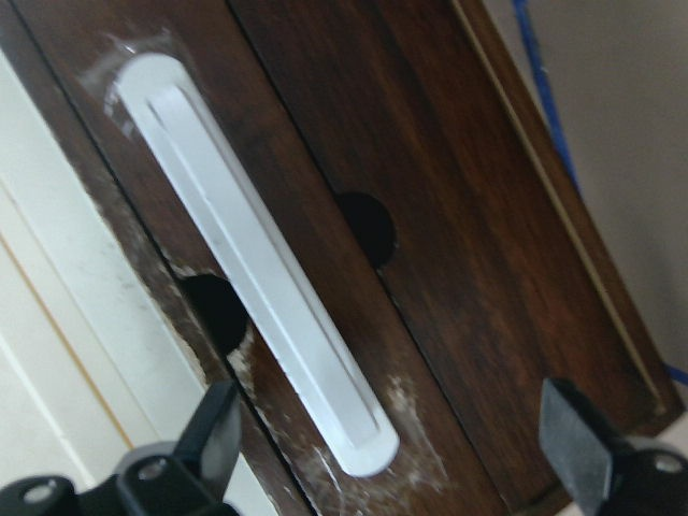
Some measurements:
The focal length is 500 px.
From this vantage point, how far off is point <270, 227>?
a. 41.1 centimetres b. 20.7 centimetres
b
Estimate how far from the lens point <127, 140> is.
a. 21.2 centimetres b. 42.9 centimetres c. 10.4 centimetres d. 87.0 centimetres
a
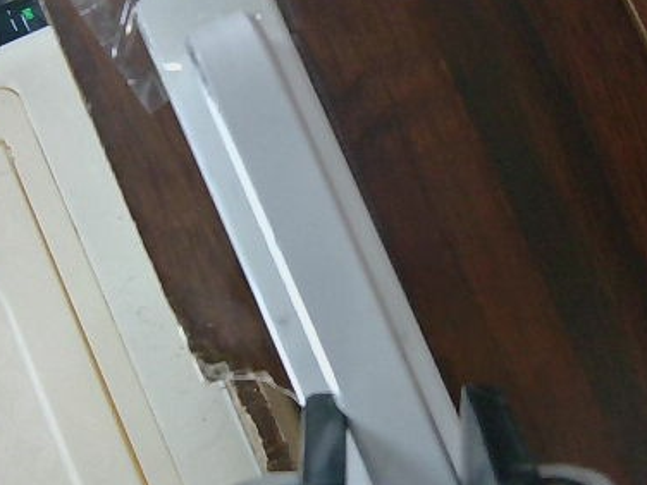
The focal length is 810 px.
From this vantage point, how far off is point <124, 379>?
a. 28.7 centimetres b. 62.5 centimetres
a
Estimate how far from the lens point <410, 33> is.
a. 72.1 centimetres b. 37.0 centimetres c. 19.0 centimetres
c
